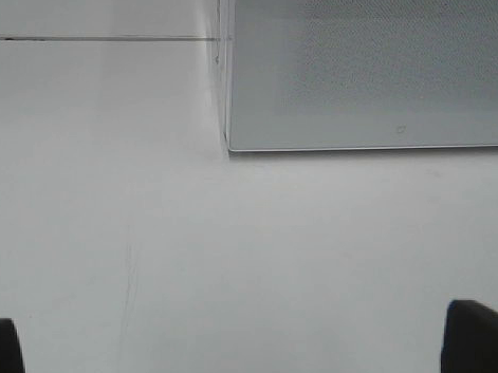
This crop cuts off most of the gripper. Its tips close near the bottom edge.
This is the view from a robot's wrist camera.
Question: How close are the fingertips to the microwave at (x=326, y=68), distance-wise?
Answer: Around 0.406 m to the microwave at (x=326, y=68).

